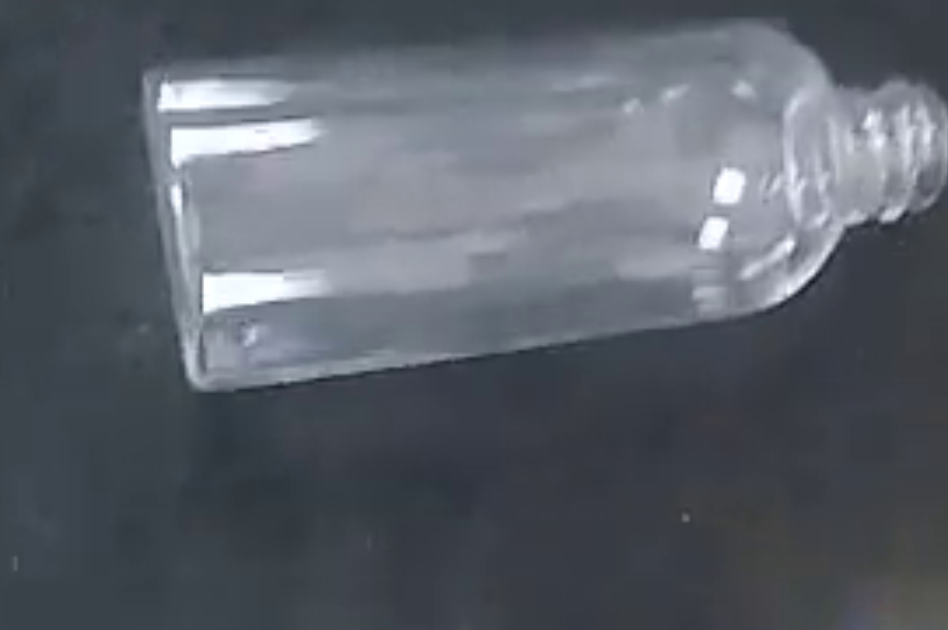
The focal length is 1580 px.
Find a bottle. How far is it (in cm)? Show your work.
Location: (376, 211)
Edges: (165, 231), (946, 163)
Apparent size = sqrt((946 - 165)**2 + (231 - 163)**2) = 784 px
Real size ~ 11.2 cm
Depth = focal length * real size / apparent size = 1580 * 11.2 / 784 = 22.6 cm
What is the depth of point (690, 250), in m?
0.231
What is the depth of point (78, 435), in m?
0.228
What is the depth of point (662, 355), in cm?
24.8
